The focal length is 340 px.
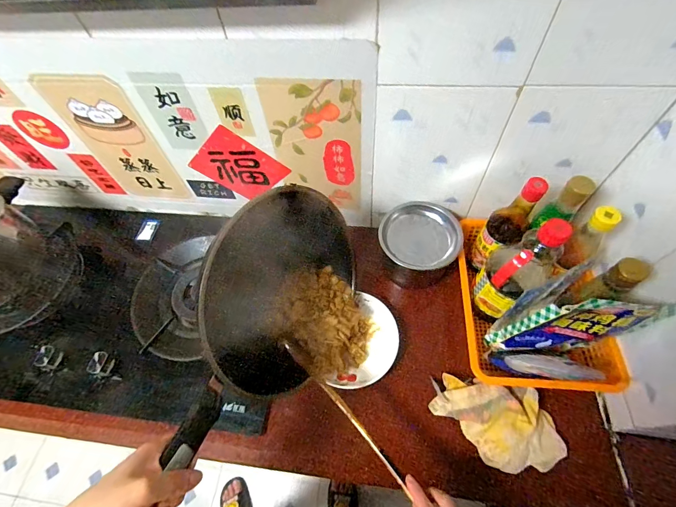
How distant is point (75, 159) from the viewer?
2.351ft

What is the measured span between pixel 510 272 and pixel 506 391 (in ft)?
0.651

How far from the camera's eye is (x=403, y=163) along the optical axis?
1.982 feet

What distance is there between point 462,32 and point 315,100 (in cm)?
21.7

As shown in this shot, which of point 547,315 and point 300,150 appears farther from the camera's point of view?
point 300,150

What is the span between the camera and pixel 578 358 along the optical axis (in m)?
0.594

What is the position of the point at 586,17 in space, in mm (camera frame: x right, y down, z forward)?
(281, -267, 379)

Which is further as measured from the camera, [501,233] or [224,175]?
[224,175]

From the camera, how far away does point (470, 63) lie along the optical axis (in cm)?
43.9

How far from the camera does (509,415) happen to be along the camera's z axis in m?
0.532

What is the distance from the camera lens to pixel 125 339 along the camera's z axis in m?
0.647

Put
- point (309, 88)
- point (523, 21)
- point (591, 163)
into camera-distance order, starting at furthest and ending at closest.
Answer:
1. point (591, 163)
2. point (309, 88)
3. point (523, 21)

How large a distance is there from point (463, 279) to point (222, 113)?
1.667 feet

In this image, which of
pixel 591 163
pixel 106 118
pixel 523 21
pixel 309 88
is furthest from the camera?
pixel 106 118

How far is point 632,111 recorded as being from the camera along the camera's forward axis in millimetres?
472

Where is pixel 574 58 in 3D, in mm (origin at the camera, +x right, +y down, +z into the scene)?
(295, -244, 419)

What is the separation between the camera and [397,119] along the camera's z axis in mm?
523

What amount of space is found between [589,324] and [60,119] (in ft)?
3.121

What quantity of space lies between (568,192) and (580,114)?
0.113 metres

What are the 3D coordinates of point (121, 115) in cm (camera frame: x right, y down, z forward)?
(-39.0, -24.7, 60.2)

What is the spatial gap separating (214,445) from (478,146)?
668 millimetres

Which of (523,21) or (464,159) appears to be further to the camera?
(464,159)

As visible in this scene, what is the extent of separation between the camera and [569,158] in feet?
1.794
